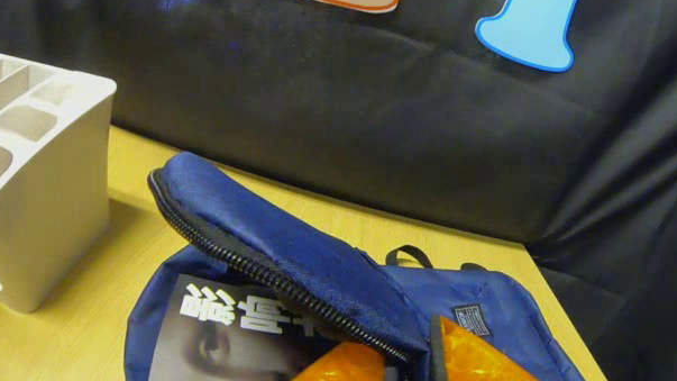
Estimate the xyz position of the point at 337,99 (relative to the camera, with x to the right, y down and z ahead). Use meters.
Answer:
(-0.005, -0.158, 0.544)

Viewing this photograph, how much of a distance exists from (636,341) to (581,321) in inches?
6.56

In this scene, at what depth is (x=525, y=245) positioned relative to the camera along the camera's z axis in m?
0.640

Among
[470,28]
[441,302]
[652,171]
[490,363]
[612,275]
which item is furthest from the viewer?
[612,275]

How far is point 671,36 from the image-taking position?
1.288 ft

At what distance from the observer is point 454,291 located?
1.205 feet

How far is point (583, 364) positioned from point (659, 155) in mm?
506

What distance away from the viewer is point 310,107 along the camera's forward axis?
556mm

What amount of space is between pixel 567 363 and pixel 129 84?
79.7 cm

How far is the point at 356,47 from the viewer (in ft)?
1.638

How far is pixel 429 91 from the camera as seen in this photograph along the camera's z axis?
20.38 inches

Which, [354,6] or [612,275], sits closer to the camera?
[354,6]

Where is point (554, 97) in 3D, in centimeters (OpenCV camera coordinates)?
(34.4, -17.1, 49.0)

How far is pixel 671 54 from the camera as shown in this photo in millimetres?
409

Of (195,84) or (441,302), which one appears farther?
(195,84)

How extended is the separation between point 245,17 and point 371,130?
290 millimetres

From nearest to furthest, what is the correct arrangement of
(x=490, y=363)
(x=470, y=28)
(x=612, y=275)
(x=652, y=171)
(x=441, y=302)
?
1. (x=490, y=363)
2. (x=441, y=302)
3. (x=470, y=28)
4. (x=652, y=171)
5. (x=612, y=275)

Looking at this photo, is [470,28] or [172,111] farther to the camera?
[172,111]

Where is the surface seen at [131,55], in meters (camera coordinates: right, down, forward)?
(-0.394, -0.257, 0.538)

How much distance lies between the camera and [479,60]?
482 mm

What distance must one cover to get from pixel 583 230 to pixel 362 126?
1.620ft

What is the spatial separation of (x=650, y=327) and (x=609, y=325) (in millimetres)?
125

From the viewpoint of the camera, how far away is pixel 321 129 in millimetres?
574
